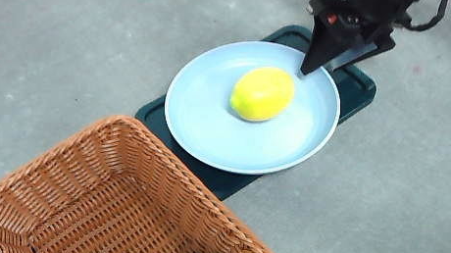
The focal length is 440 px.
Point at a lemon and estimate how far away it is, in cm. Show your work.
Position in the image: (264, 91)
Endpoints: (240, 114), (284, 71)
Span in pixels = sqrt((284 - 240)^2 + (114 - 71)^2) = 62 px
True span: about 6.9 cm
Depth = focal length * true span / span in pixels = 440 * 6.9 / 62 = 49.0 cm
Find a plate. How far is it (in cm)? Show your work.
Position in the image: (205, 126)
Endpoints: (165, 107), (339, 107)
Span in pixels = 339 - 165 = 174 px
True span: about 20.2 cm
Depth = focal length * true span / span in pixels = 440 * 20.2 / 174 = 51.1 cm
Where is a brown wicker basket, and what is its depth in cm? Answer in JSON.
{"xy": [109, 197], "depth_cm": 48.6}
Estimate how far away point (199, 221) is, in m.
0.429
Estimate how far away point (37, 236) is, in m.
0.468
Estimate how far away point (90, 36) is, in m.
0.641
